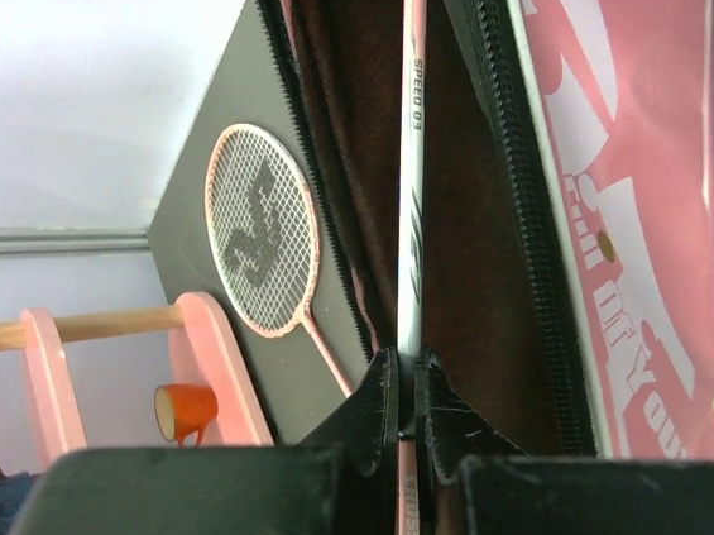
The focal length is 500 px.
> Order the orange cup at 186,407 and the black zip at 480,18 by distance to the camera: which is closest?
black zip
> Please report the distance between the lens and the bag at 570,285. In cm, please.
14.3
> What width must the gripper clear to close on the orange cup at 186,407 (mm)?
69
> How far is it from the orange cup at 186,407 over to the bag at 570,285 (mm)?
527
